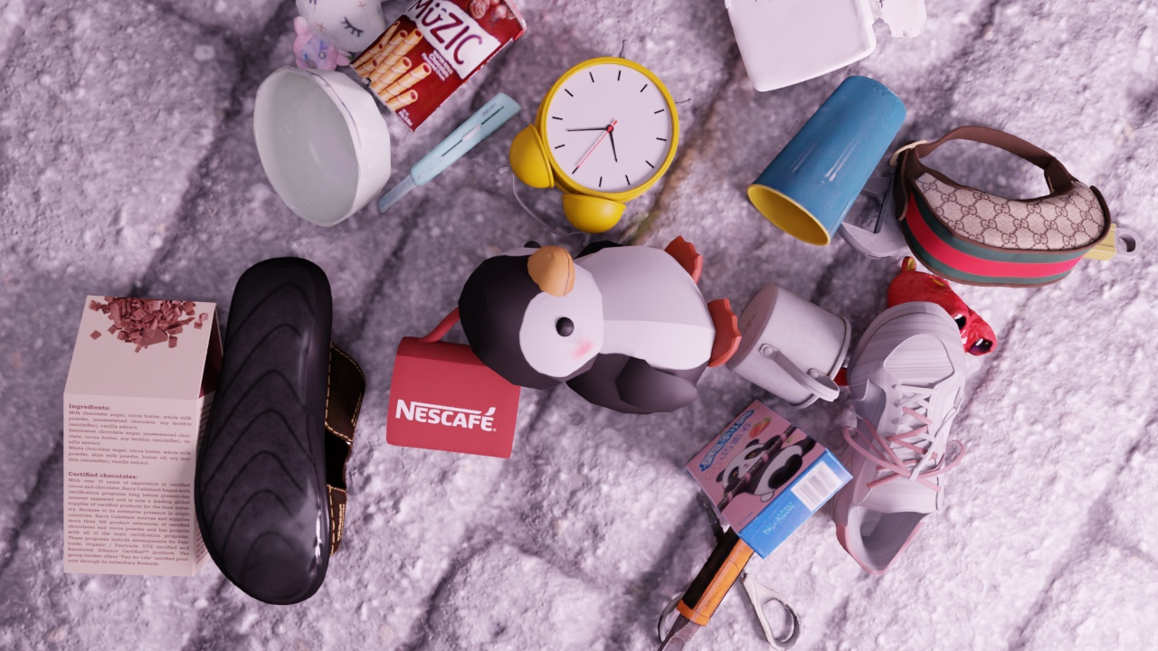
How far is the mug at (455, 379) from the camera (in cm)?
65.6
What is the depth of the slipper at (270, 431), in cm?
65.2
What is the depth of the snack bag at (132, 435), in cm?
64.8
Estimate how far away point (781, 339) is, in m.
0.63
